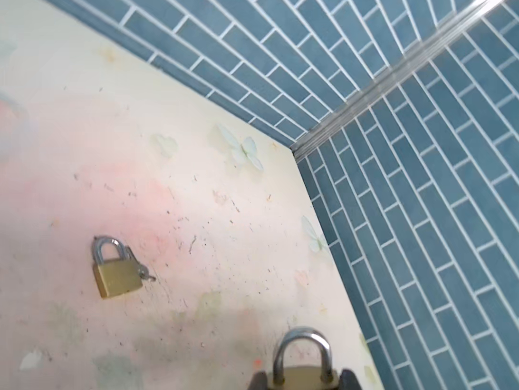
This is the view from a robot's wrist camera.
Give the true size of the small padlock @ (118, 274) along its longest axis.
~56 mm

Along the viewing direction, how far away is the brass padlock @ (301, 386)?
~85 mm

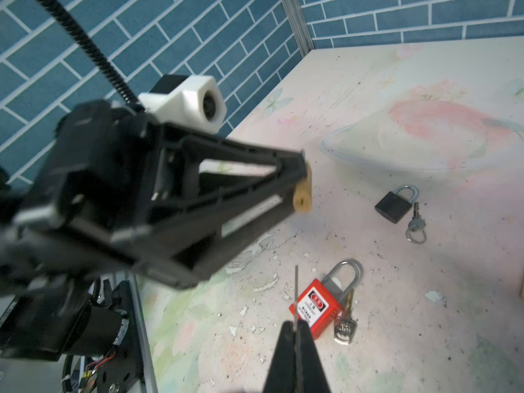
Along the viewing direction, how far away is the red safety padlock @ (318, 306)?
~238 mm

